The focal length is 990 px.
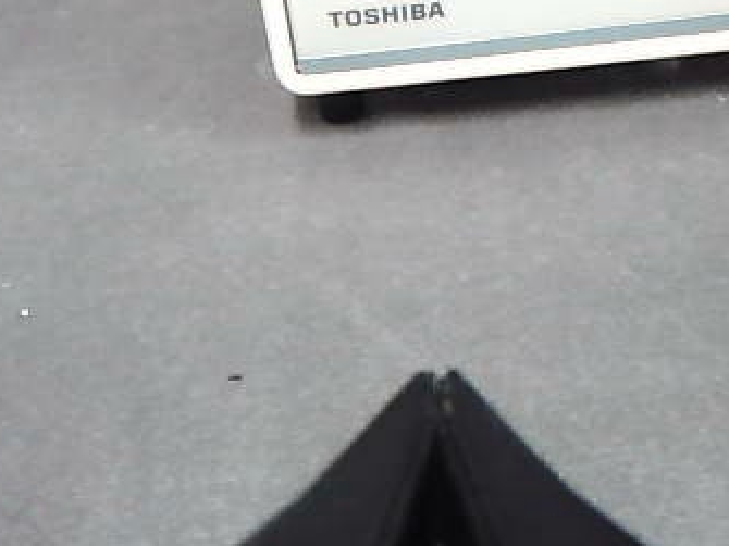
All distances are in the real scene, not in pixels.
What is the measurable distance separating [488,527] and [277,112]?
32.3 cm

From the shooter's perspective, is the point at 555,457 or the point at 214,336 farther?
the point at 214,336

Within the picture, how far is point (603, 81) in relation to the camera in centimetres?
38.8

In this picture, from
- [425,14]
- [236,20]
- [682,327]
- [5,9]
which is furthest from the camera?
[5,9]

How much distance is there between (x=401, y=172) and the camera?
0.35 metres

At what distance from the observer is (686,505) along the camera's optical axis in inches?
9.24

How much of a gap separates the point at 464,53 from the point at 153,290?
137 mm

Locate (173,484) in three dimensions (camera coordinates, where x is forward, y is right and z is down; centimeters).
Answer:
(26.0, -4.8, 5.3)

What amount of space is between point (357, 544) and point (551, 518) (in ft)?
0.06

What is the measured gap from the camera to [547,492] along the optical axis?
96mm

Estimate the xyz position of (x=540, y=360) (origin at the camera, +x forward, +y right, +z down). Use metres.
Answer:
(0.277, 0.049, 0.024)

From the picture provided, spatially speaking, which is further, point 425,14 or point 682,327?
point 425,14

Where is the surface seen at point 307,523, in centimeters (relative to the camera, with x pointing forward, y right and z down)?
(9.2, -0.5, 2.3)

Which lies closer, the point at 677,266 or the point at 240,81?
the point at 677,266

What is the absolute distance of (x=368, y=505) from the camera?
9.5 centimetres

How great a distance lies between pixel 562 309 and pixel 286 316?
0.08m

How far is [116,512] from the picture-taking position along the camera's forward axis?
0.838 ft

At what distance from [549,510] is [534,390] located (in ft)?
0.58

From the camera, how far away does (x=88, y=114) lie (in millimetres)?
412

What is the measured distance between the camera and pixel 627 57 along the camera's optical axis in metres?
0.35

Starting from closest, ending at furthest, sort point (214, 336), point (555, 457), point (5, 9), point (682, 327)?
point (555, 457) < point (682, 327) < point (214, 336) < point (5, 9)

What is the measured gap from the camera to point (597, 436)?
0.25m

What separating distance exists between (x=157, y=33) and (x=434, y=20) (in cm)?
17.1
